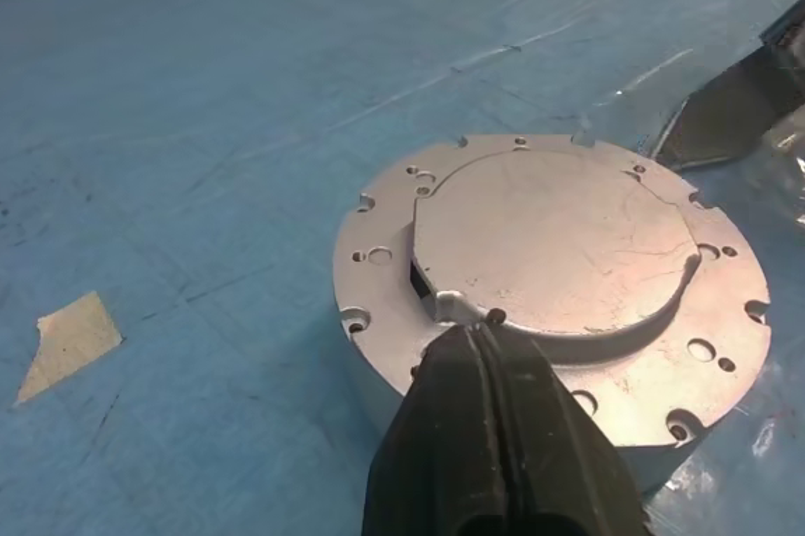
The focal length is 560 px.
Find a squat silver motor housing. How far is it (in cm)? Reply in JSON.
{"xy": [634, 284], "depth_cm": 11.3}
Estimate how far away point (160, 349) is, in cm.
15.3
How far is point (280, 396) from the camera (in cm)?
14.3
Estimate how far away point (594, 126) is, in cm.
23.0
